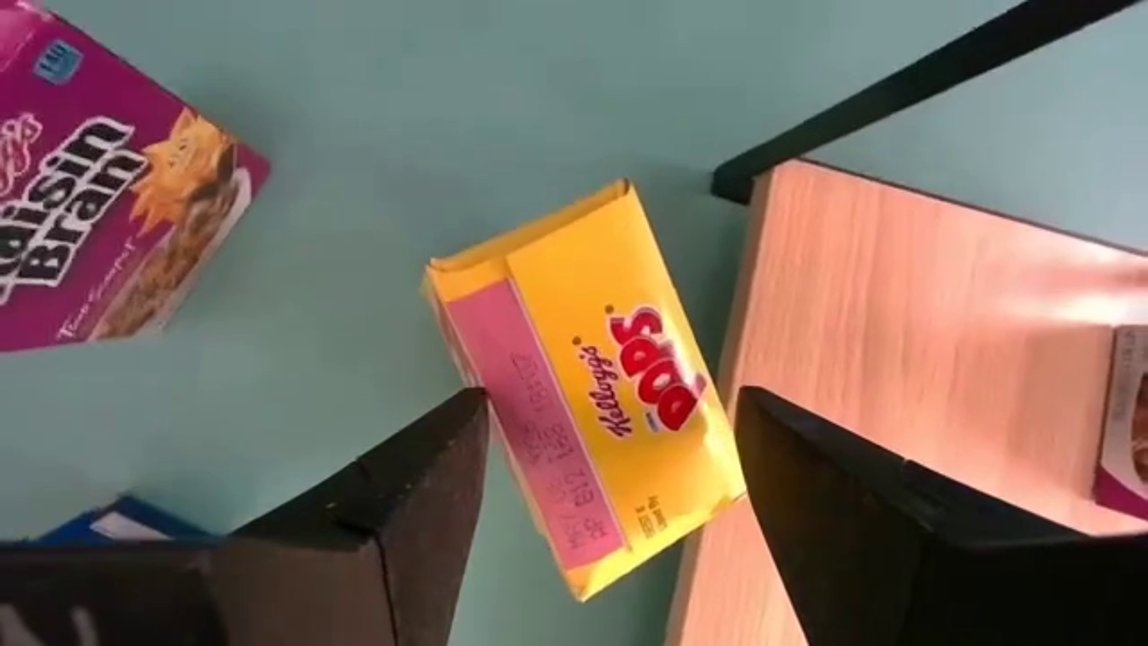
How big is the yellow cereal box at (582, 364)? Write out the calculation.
Actual size ≈ 6.6 cm
Endpoints: (524, 226), (660, 550)
Size in pixels = √((660 − 524)² + (550 − 226)²) = 351 px
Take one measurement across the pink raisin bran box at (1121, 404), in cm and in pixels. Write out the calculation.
Actual size ≈ 7.0 cm
Endpoints: (1121, 327), (1121, 510)
Size in pixels = 510 − 327 = 183 px
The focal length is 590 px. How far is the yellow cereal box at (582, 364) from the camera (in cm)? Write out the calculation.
Depth = focal length × actual size / size in pixels = 590 × 6.6 / 351 = 11.1 cm
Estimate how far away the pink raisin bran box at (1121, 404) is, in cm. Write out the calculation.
Depth = focal length × actual size / size in pixels = 590 × 7.0 / 183 = 22.6 cm
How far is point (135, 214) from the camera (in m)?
0.143
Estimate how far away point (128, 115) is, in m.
0.121
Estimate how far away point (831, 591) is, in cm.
7.7
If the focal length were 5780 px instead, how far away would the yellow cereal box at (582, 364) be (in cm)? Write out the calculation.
Depth = focal length × actual size / size in pixels = 5780 × 6.6 / 351 = 108.7 cm
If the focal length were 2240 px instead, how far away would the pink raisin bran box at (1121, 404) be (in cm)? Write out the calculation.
Depth = focal length × actual size / size in pixels = 2240 × 7.0 / 183 = 85.7 cm
